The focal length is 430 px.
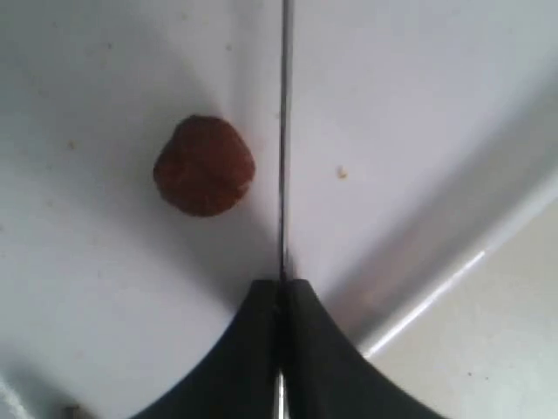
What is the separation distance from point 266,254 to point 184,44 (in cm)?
5.9

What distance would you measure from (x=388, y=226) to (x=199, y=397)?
7.2 cm

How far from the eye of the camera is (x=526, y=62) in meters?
0.107

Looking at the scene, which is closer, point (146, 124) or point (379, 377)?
point (379, 377)

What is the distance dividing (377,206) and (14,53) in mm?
100

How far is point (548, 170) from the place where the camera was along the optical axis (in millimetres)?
116

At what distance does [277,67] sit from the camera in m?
0.108

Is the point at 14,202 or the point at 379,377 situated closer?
the point at 379,377

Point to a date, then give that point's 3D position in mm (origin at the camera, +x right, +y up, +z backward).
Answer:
(205,167), at (-17, 6, -102)

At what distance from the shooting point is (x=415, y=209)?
118 mm

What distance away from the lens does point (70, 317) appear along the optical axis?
127mm

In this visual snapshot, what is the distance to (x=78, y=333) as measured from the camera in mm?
129

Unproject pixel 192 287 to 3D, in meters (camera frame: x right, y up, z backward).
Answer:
(-0.025, -0.027, -0.125)

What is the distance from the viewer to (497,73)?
4.26 inches

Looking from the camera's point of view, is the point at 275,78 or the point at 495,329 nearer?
the point at 275,78

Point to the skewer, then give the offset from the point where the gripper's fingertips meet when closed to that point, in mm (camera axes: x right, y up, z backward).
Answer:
(285,131), offset (0, 50, 8)

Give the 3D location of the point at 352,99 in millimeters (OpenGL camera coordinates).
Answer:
(19, 24, -110)

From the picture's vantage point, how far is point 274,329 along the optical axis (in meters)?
0.095

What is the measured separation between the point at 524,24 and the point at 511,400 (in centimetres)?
11.2
